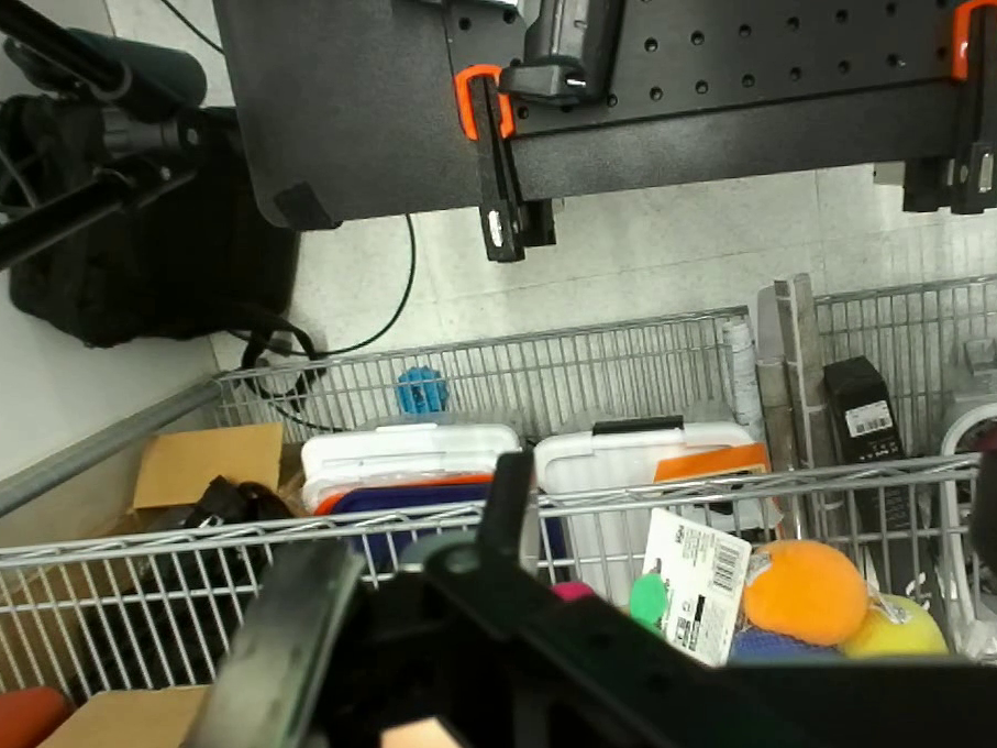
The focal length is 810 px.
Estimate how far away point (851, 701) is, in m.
0.090
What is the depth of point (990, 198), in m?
0.412
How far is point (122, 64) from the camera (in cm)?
39.9
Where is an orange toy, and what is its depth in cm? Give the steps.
Position in the image: (805, 592)
Edge pixels: (749, 579), (867, 604)
Span in the image = sqrt((867 - 749)^2 + (604 - 579)^2) = 121 px
Physical span ≈ 7.8 cm
Distance from the camera = focal length * physical span / span in the image = 810 * 7.8 / 121 = 52.2 cm
